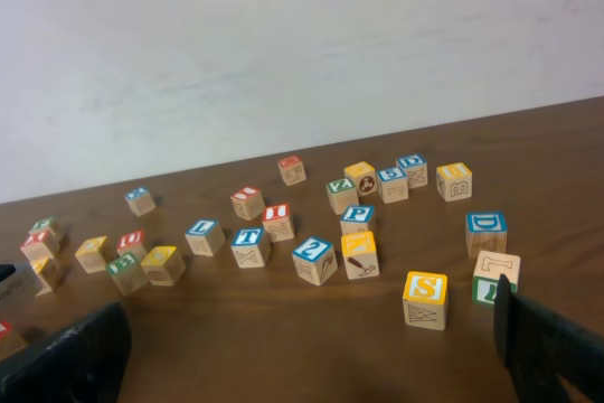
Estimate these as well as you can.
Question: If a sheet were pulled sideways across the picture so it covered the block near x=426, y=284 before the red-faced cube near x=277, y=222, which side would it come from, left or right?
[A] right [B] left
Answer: A

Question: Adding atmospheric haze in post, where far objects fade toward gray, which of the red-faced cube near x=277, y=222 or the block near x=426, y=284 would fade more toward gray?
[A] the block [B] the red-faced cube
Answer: B

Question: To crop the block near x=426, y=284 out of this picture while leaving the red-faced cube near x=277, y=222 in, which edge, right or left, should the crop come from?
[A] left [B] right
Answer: B

